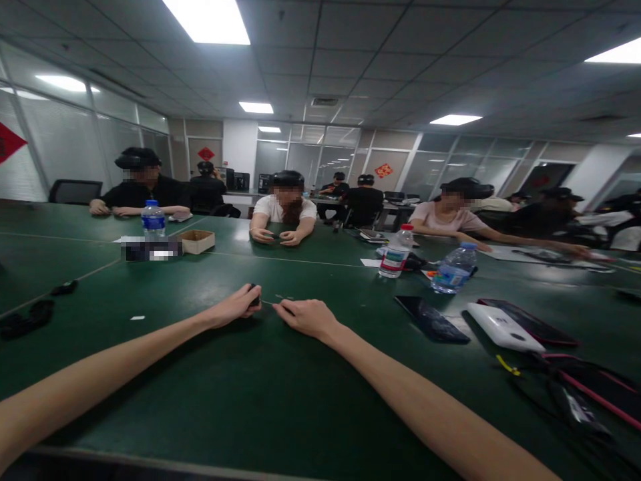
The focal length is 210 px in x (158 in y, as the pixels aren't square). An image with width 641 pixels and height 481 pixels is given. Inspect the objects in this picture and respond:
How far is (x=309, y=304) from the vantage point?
0.41m

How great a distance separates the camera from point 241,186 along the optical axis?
12.887ft

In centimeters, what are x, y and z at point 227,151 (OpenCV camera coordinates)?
(-288.3, -367.7, 616.8)

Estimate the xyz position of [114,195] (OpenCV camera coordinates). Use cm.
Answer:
(-148.5, -44.1, 127.4)

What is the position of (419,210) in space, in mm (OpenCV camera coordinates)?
(674, -284, 1702)

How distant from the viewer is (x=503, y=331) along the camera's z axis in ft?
1.73

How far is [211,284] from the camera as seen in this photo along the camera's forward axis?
0.54 metres

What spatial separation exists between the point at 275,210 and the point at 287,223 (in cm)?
13.9

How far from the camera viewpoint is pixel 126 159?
3.772 ft

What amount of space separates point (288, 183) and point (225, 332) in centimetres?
109.2

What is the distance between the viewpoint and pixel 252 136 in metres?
5.79

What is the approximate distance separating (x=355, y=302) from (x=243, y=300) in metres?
0.29

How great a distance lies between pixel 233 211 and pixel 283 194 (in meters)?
2.58

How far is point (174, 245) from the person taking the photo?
0.64 metres

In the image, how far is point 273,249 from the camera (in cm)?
87.8

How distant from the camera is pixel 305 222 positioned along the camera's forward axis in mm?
1175

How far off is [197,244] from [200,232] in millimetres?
142

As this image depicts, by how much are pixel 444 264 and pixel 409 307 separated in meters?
0.22
